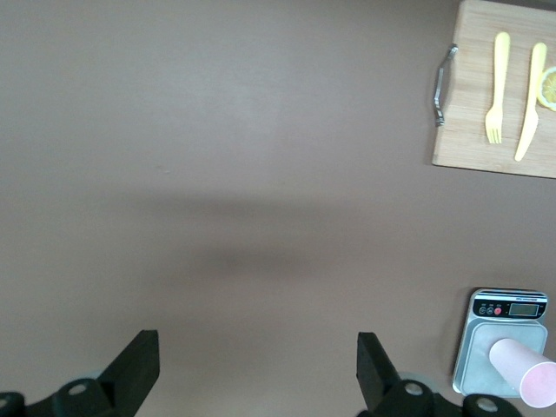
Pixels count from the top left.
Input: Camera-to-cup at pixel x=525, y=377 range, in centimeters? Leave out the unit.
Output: 49.2
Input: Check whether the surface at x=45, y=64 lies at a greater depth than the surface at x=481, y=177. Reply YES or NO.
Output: NO
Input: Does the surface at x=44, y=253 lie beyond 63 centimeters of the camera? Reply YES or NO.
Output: NO
